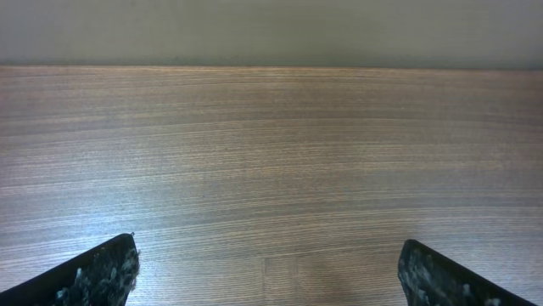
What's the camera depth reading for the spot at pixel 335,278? Depth: 12.4 inches.
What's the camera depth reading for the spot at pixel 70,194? Depth: 13.1 inches.
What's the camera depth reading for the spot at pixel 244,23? Depth: 14.8 inches.
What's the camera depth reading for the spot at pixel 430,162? Depth: 15.1 inches.
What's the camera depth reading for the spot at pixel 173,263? Depth: 12.2 inches.
